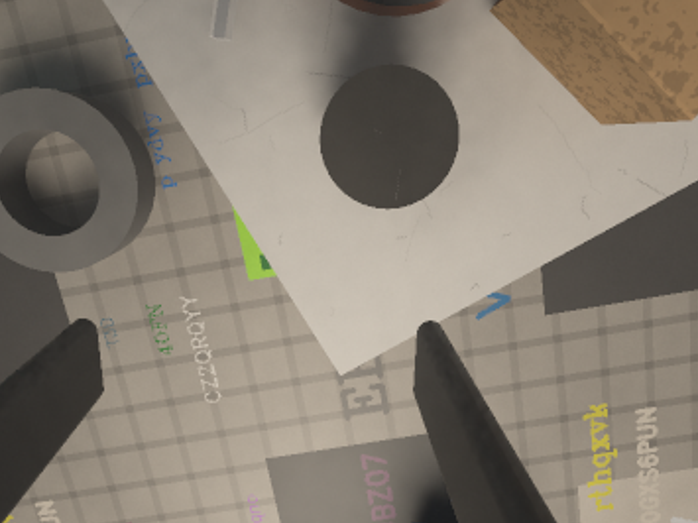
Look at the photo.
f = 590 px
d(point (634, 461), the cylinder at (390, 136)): 165 millimetres
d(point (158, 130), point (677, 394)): 205 millimetres
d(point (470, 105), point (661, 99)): 58 millimetres
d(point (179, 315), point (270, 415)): 50 millimetres
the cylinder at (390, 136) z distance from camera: 142 millimetres
